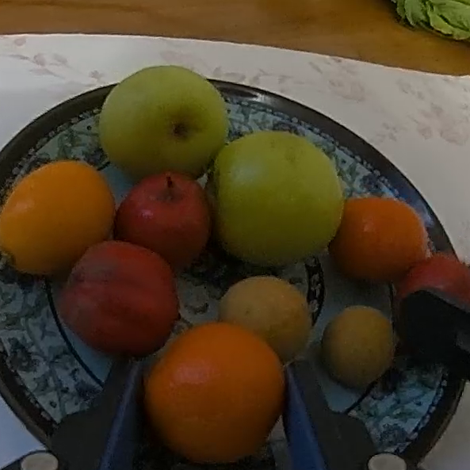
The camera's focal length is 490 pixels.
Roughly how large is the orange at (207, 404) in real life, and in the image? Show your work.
Actual size ≈ 3.4 cm
Opposite edges: (180, 455), (249, 330)
Apparent size = √((249 - 180)² + (455 - 330)²) = 143 px
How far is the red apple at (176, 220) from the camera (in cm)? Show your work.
Actual size ≈ 2.7 cm
Opposite edges: (128, 194), (208, 238)
Apparent size = √((208 - 128)² + (238 - 194)²) = 91 px
Depth = focal length · actual size / apparent size = 490 · 2.7 / 91 = 14.5 cm
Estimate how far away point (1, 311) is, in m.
0.13
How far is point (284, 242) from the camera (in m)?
0.15
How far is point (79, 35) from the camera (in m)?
0.26
